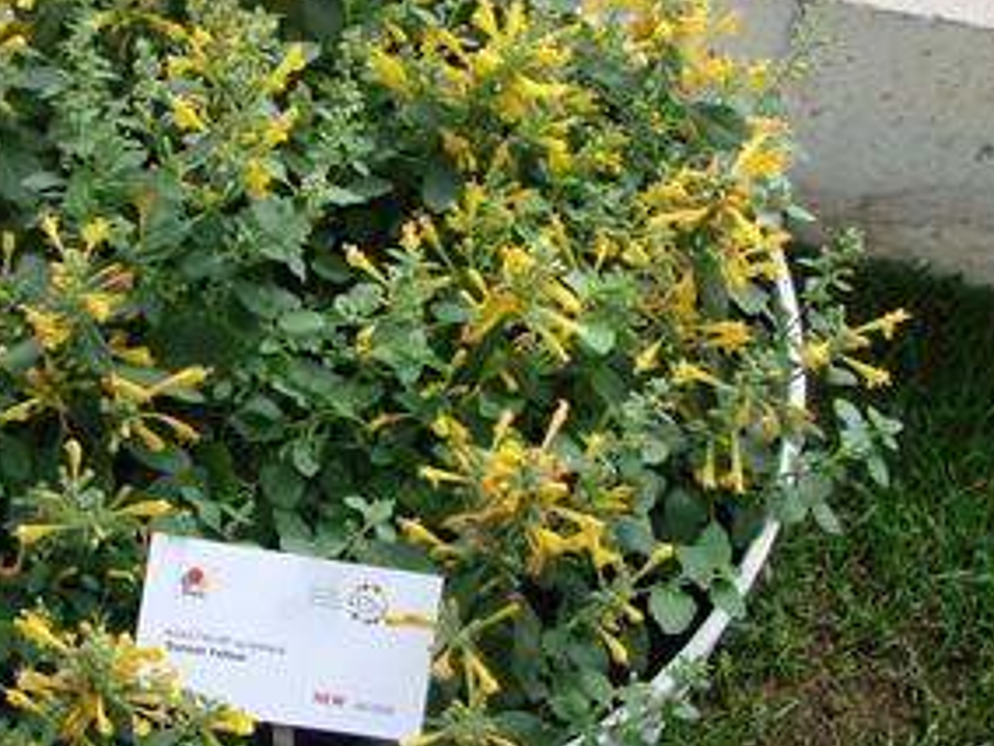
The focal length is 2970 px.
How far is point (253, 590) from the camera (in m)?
1.347
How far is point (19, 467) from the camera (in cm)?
136.3
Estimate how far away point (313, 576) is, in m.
1.352
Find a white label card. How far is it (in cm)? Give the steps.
Pixel: (292, 635)
Opposite edges: (141, 593), (428, 670)
Span in pixels = √((428 − 141)² + (670 − 593)²) = 297 px
Actual span ≈ 13.4 cm
Distance = focal length × actual span ÷ span in pixels = 2970 × 13.4 ÷ 297 = 134.0 cm
